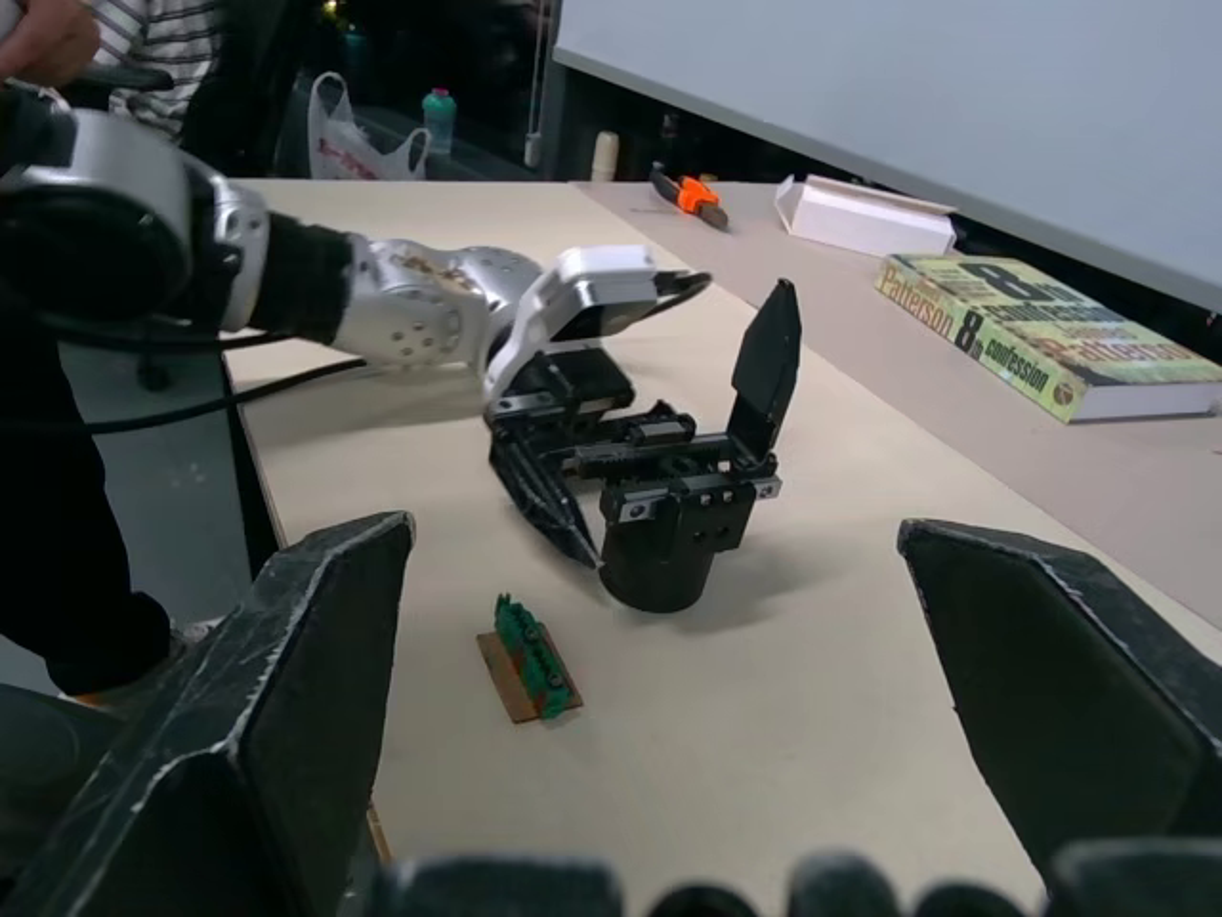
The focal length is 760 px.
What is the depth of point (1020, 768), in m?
0.078
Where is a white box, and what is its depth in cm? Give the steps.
Pixel: (842, 214)
Opposite edges: (775, 199), (953, 240)
Size in pixels = sqrt((953 - 775)^2 + (240 - 199)^2) = 183 px
True size ≈ 18.9 cm
Depth = focal length * true size / size in pixels = 760 * 18.9 / 183 = 78.5 cm
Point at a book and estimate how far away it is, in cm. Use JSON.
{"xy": [1089, 363], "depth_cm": 54.6}
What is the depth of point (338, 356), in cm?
42.9
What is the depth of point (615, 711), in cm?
26.0
